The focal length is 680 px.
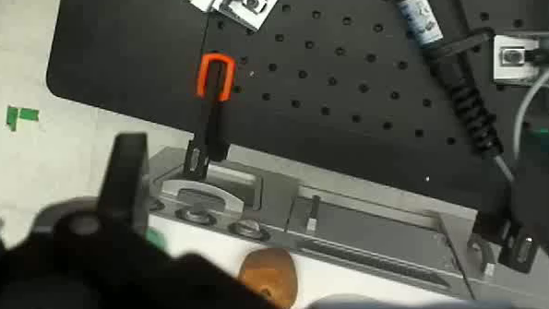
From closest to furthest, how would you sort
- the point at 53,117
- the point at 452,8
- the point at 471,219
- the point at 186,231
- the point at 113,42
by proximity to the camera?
1. the point at 452,8
2. the point at 113,42
3. the point at 186,231
4. the point at 471,219
5. the point at 53,117

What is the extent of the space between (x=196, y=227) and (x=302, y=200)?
25.8 centimetres

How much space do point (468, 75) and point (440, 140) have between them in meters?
0.060

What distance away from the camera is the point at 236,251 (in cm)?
89.6

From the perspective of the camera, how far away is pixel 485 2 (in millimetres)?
554

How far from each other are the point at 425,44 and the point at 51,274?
485 millimetres

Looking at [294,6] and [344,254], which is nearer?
[294,6]

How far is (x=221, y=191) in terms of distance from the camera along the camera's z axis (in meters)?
1.022

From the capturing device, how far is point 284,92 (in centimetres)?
59.7

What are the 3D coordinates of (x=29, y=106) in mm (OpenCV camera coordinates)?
(-524, -101, 1406)

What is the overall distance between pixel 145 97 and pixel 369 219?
22.34 inches

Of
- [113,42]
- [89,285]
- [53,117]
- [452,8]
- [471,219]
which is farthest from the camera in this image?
[53,117]

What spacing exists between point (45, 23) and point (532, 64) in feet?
3.531

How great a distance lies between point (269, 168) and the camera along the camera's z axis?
132.7cm

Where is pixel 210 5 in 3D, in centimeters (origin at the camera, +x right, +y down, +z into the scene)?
(-5.6, -13.0, 58.0)

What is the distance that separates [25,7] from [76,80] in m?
0.835

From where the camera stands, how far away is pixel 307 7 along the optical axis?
0.583 meters

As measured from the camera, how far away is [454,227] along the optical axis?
3.840ft

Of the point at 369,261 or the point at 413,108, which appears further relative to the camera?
the point at 369,261

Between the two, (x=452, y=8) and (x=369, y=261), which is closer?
(x=452, y=8)

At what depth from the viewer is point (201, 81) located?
0.605m

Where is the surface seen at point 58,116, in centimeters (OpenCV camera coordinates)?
(-45.7, -7.9, 140.2)

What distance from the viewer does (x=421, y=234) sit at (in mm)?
1075
